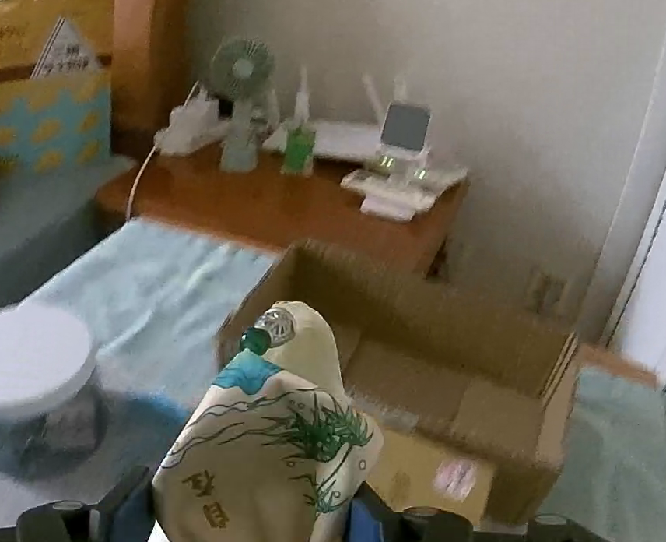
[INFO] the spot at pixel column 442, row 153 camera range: 99.9 centimeters.
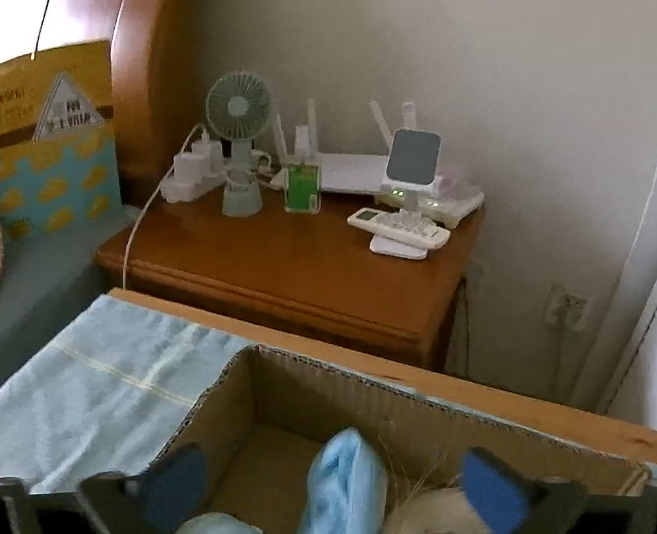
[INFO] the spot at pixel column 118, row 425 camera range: 30.3 centimeters.
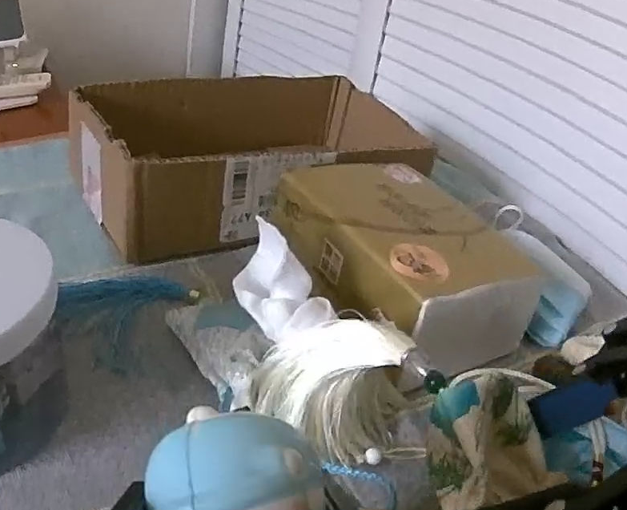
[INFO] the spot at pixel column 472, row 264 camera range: 29.4 centimeters.
